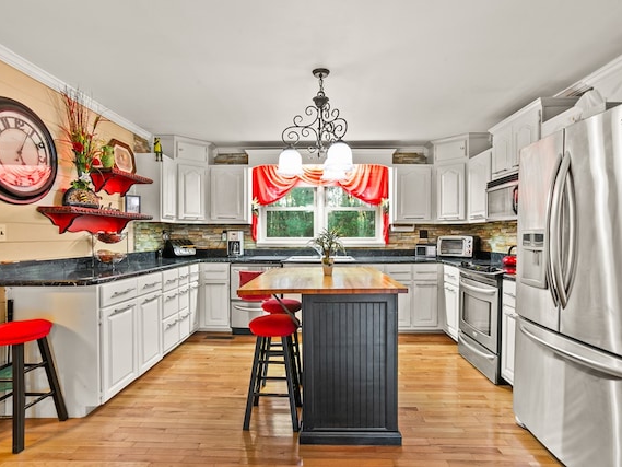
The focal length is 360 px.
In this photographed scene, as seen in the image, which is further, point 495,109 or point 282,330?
point 495,109

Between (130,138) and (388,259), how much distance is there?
3350 millimetres

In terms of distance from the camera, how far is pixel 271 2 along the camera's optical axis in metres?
1.86

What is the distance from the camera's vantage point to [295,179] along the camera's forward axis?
15.7 feet

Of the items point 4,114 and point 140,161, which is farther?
point 140,161

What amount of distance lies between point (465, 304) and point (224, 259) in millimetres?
2798

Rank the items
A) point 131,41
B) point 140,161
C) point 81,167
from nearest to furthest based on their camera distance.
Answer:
point 131,41 → point 81,167 → point 140,161

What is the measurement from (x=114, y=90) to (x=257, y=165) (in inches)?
78.4

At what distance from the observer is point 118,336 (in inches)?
106

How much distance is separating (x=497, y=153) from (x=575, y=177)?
195 cm

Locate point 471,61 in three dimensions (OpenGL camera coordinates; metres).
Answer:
(1.13, 1.20, -2.52)

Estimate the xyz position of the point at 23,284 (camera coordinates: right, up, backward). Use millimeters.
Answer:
(-1907, -341, -2387)

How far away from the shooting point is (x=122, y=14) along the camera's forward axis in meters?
1.97

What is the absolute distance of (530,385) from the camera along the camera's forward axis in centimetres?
216

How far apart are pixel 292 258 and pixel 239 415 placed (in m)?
2.27

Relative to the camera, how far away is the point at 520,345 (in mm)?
2299

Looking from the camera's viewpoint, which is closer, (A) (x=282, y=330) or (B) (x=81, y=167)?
(A) (x=282, y=330)

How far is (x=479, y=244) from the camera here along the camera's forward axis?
182 inches

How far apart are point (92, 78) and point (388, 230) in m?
3.67

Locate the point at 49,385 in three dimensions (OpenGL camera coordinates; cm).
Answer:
(-175, -102, -241)

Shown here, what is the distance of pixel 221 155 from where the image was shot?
4.99 m

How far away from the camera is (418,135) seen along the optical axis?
440 centimetres

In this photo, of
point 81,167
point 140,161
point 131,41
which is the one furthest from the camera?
point 140,161
